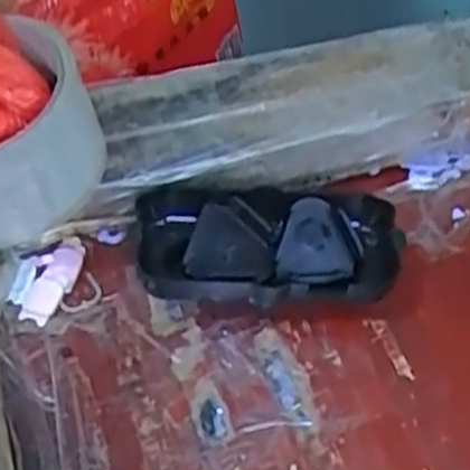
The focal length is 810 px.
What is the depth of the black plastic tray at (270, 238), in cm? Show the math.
Opposite edges: (138, 245), (401, 248)
Real size ≈ 11.3 cm
Size in the image = √((401 - 138)² + (248 - 245)²) = 263 px
Depth = focal length × real size / size in the image = 810 × 11.3 / 263 = 34.8 cm
